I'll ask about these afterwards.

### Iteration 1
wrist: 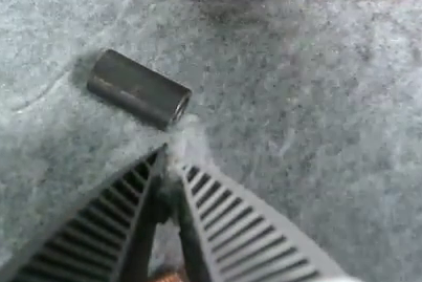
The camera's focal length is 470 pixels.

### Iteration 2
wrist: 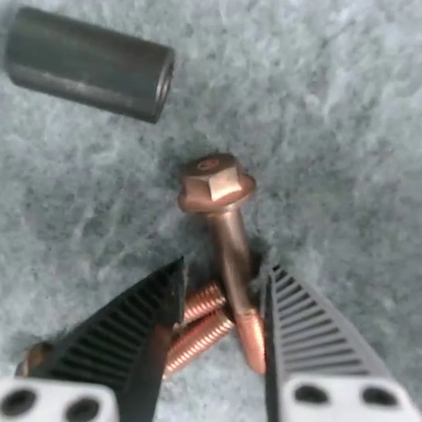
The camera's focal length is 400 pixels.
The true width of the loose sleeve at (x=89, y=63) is 16 millimetres.
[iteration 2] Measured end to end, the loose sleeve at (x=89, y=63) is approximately 34 millimetres.
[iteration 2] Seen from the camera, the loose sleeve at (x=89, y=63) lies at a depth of 82 millimetres.
